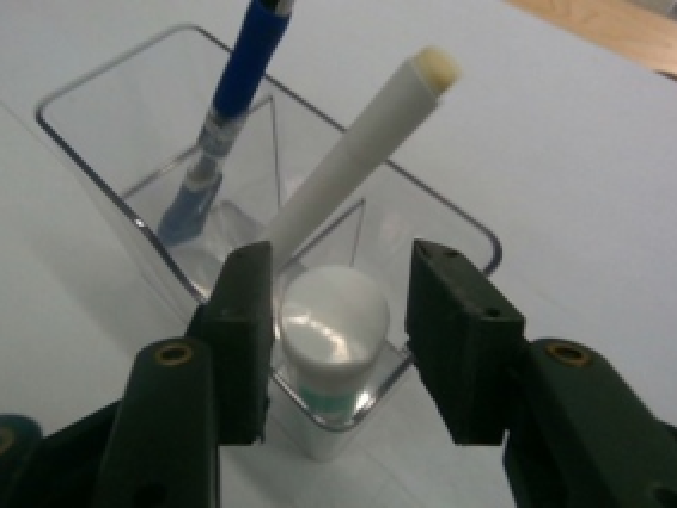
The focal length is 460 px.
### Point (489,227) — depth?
roughly 24.4 centimeters

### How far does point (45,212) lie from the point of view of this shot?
roughly 22.9 centimeters

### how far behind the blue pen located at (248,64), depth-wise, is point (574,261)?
roughly 10.9 centimeters

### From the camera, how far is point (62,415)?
roughly 18.2 centimeters

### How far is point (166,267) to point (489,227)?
roughly 17.8 centimeters

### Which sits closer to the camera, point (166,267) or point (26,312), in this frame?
point (166,267)

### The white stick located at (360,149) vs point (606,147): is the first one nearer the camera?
yes

